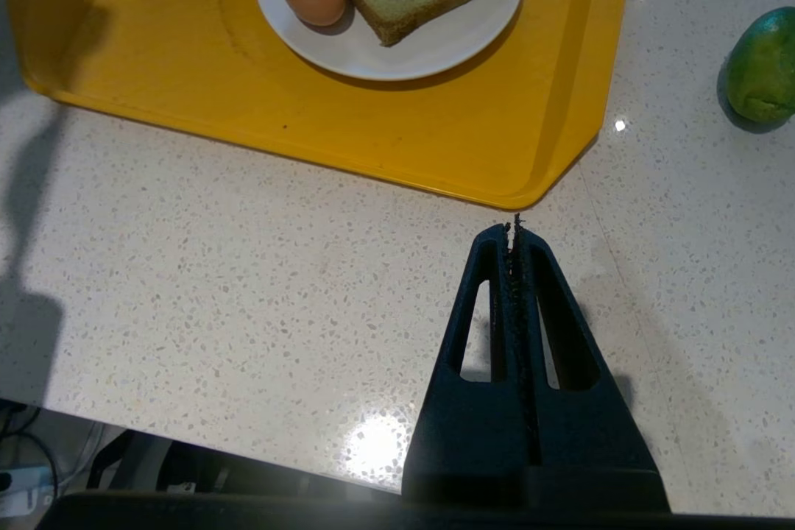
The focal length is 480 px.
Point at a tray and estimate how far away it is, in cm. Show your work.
Position in the image: (472, 133)
Edges: (74, 104), (605, 104)
Span in pixels = 605 - 74 = 531 px
True span ≈ 35.7 cm
Depth = focal length · true span / span in pixels = 480 · 35.7 / 531 = 32.3 cm
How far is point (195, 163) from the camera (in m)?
0.329
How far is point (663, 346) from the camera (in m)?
0.307
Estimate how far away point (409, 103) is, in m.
0.339
